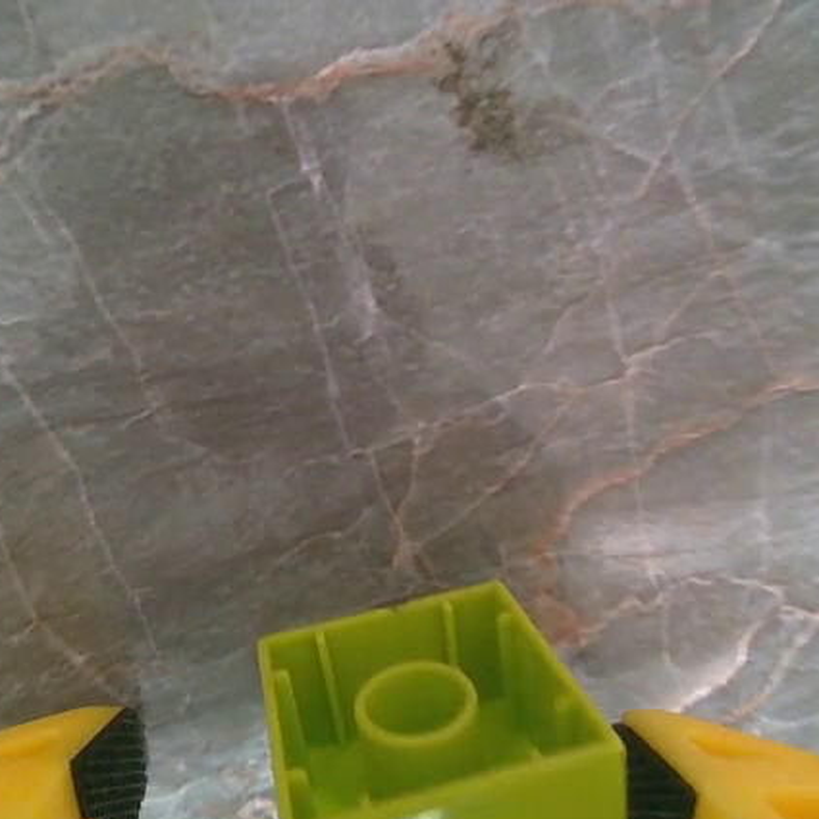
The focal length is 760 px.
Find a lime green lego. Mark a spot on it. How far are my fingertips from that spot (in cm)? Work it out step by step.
Where the fingertips would meet: at (372, 744), depth ≈ 9.4 cm
Lime green lego: at (451, 769), depth ≈ 7.5 cm
Forward = object depth − fingertip depth = 7.5 − 9.4 = -1.9 cm
Right of the fingertips ≈ 0.8 cm
Down from the fingertips ≈ -0.4 cm
Distance = √(forward² + right² + down²) = √((-1.9)² + 0.8² + (-0.4)²) = 2.1 cm
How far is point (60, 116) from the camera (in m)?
0.070
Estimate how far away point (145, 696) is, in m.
0.092
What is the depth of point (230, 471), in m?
0.085
